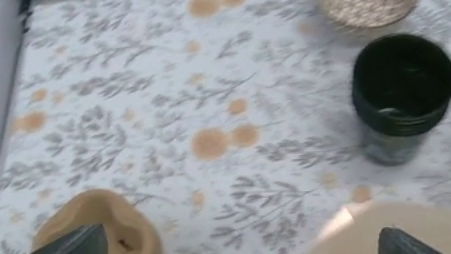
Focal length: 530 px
### Question for the scene: gripper goes 40 cm ahead in its facing direction — is the lidless black cup at pixel x=406, y=78 still beyond it? Return a boolean.
False

### How far sideways must you move the gripper to be aligned with the brown pulp cup carrier at pixel x=132, y=237?
Left by 10.6 cm

### Checking: how far is the brown pulp cup carrier at pixel x=132, y=237 from my camera right now?
49.2 cm

### I need to line up with the lidless black cup at pixel x=406, y=78. How far sideways?
Right by 15.2 cm

